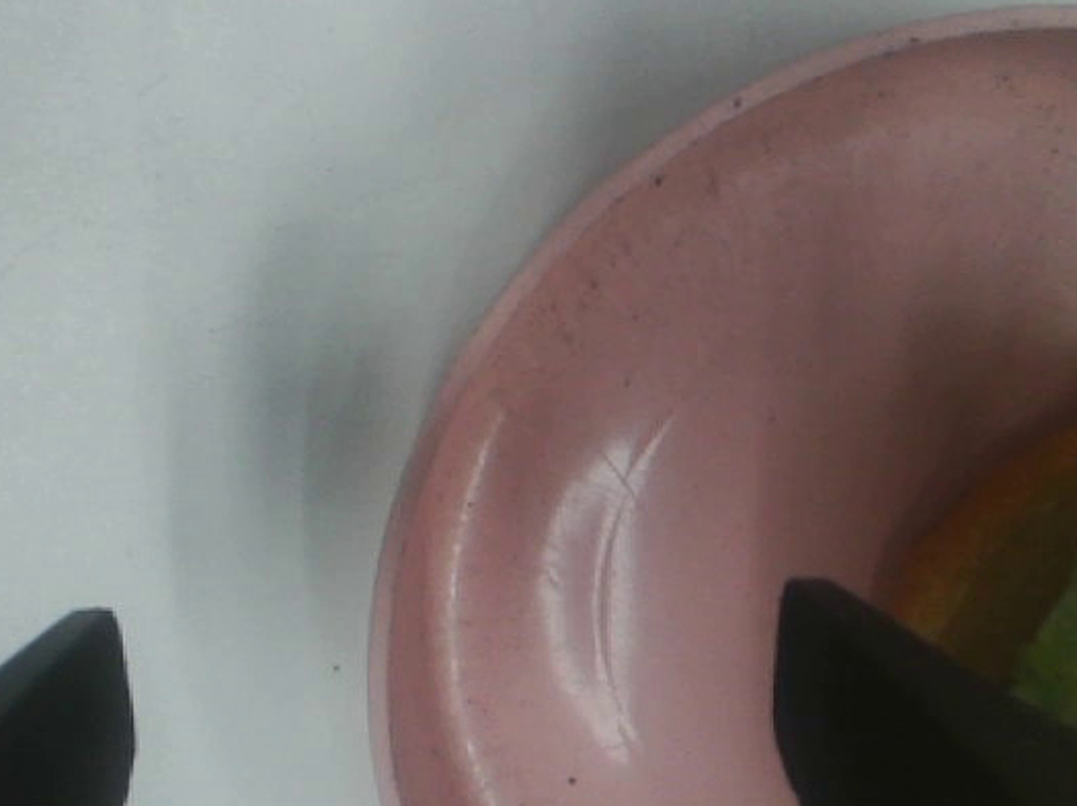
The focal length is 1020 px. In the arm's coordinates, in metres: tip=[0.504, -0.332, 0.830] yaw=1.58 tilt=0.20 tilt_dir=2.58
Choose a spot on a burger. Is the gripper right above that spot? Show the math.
Burger: pixel (1008, 558)
Going straight down, the gripper lands at: (416, 557)
Gap right in the image: about 0.098 m
Gap up in the image: about 0.001 m
Image right, in the arm's axes = (cos(yaw), sin(yaw)) = (cos(1.58), sin(1.58)) = (-0.009, 1.000)
Image up, in the arm's axes = (-sin(yaw), cos(yaw)) = (-1.000, -0.009)
Move = gap right * image right + gap up * image up = 0.098 * (-0.009, 1.000) + 0.001 * (-1.000, -0.009) = (-0.002, 0.098) m
Target = tip + move = (0.504, -0.332) + (-0.002, 0.098) = (0.502, -0.234) m
Length of the move = sqrt((-0.002)^2 + 0.098^2) = 0.098 m
Lined up (within 0.02 m)? 0.098 >= 0.02, so no
